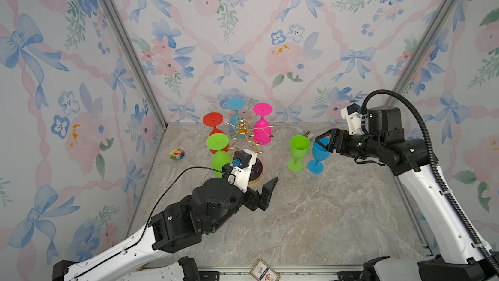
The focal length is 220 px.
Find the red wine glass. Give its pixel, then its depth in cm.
(214, 119), 82.7 cm
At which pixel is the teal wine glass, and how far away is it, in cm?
(235, 104), 88.1 cm
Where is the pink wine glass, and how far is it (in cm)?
(262, 128), 81.3 cm
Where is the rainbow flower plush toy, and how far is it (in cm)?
(176, 153), 108.5 cm
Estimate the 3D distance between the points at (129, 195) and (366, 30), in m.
1.19
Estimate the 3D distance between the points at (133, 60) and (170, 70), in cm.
14.6
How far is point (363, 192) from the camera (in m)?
0.98
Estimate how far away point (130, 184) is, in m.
0.96
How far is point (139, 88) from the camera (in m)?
1.04
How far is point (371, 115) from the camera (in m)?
0.53
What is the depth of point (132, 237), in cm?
42.9
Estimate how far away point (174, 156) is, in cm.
107.5
